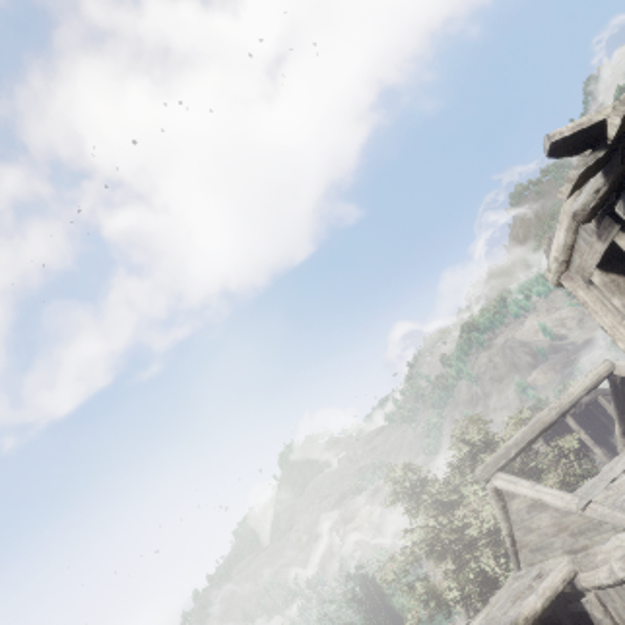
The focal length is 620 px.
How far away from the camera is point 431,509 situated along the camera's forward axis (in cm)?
2849

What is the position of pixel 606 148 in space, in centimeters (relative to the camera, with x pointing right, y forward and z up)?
(332, 755, 190)

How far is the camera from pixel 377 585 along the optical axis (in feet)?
158

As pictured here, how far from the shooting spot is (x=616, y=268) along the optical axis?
31.7 ft

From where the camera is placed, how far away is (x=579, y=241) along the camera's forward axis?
973 cm

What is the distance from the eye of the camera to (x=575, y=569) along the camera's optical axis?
16207mm

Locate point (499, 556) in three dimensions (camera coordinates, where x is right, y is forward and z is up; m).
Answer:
(7.77, 27.90, -10.36)

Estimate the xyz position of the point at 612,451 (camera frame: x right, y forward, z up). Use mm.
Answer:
(16876, 38137, -7900)

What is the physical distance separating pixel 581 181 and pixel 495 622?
14274 millimetres

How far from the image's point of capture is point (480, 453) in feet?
101

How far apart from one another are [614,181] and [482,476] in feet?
36.0

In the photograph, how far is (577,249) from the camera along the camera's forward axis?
985 centimetres

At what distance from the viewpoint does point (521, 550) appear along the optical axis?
62.1 ft

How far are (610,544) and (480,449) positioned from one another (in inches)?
686

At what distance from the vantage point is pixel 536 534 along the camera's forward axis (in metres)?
17.4
